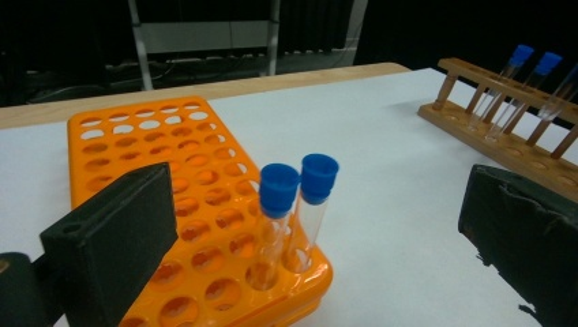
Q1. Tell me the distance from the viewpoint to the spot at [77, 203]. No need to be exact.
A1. Around 19 centimetres.

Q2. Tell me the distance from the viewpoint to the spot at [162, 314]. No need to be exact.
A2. Around 14 centimetres.

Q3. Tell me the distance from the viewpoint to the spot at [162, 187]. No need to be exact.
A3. Around 8 centimetres.

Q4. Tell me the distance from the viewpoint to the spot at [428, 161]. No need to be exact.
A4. Around 35 centimetres.

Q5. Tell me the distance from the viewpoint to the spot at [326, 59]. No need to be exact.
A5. Around 251 centimetres.

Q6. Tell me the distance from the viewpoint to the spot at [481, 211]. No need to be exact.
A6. Around 8 centimetres.

